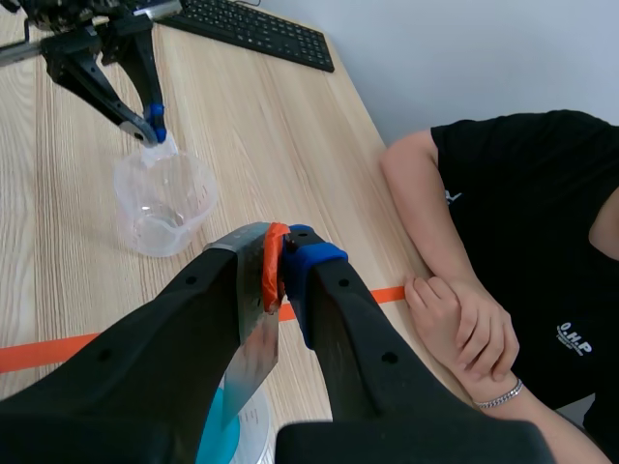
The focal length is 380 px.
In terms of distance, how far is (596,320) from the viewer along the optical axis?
52.7 centimetres

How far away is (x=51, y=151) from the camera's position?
41.2 centimetres

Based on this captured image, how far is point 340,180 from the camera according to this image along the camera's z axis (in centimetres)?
62.4

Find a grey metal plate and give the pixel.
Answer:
(254,338)

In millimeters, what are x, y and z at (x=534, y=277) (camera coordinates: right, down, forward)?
(336, 74, 575)

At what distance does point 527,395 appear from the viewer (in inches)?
18.69

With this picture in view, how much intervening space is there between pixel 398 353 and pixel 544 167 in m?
0.60

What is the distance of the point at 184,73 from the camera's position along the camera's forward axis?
581mm

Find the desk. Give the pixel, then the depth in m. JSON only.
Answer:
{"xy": [289, 163], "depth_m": 0.586}

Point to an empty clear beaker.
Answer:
(162, 199)

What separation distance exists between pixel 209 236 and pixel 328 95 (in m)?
0.43

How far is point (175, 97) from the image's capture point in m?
0.55

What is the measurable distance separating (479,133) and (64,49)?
1.827 feet

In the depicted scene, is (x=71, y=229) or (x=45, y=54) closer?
(x=45, y=54)

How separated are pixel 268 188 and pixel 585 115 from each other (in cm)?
48.3

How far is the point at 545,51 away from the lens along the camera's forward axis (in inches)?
28.31

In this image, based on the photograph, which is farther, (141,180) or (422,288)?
(422,288)

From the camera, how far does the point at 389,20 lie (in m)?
0.80

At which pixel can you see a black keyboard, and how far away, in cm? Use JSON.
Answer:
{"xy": [256, 34], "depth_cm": 71.4}

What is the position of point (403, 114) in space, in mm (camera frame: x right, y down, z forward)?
(214, -279, 914)

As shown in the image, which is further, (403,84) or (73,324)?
(403,84)
